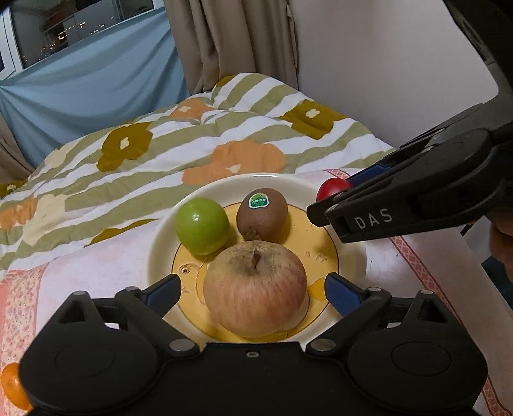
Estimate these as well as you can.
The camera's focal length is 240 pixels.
Which sits further from the lens, the wrinkled pinkish apple or the green round fruit?
the green round fruit
How broad is the wrinkled pinkish apple (m)?
0.071 m
What's the distance to the brown kiwi from the camera position (m)?
0.217 m
Find the depth of the cream plate. Measure in m.
0.229 m
